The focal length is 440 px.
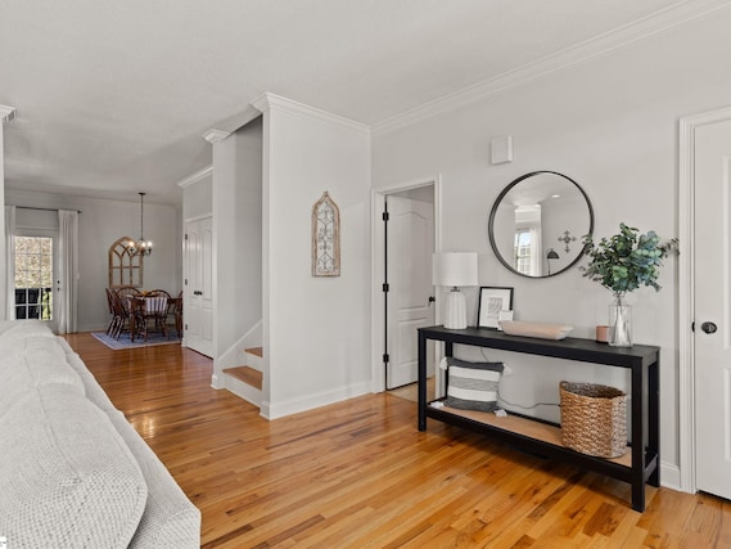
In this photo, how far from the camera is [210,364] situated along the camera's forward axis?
573 cm

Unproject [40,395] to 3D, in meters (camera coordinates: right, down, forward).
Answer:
(-0.76, 0.28, 1.07)

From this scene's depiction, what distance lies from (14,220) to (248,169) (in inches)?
215

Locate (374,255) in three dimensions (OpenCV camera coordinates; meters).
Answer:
(0.09, -0.18, 4.24)

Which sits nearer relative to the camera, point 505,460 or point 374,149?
point 505,460

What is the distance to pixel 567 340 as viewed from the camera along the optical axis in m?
2.66

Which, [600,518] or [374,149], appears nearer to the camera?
[600,518]

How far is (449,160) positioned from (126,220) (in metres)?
7.62

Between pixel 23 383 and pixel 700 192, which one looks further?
pixel 700 192

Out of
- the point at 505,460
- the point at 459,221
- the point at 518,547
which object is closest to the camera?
the point at 518,547

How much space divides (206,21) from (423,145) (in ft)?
6.25

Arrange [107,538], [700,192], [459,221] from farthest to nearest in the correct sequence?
[459,221]
[700,192]
[107,538]

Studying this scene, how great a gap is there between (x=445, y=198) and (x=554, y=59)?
1.23m

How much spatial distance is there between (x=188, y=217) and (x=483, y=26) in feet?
17.7

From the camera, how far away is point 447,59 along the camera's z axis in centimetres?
292

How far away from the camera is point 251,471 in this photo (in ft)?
8.73

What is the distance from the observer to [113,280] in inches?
349

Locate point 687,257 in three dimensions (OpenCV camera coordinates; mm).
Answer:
(1726, -89, 2311)

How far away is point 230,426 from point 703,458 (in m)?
3.05

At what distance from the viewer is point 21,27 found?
2.59 metres

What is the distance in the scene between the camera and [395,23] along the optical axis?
251 cm

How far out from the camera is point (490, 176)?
3257 mm

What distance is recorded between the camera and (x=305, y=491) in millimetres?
2413
